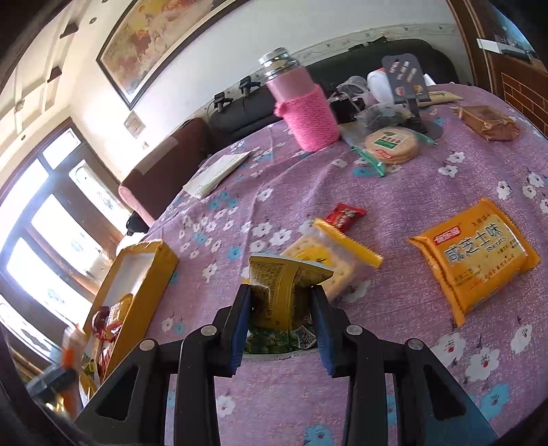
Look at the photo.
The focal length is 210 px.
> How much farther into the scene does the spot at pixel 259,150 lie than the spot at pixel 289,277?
~0.366 m
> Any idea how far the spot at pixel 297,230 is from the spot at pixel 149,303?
~0.236 m
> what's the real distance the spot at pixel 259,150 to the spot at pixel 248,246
~0.308 m
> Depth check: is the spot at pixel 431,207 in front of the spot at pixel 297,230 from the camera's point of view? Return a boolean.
True
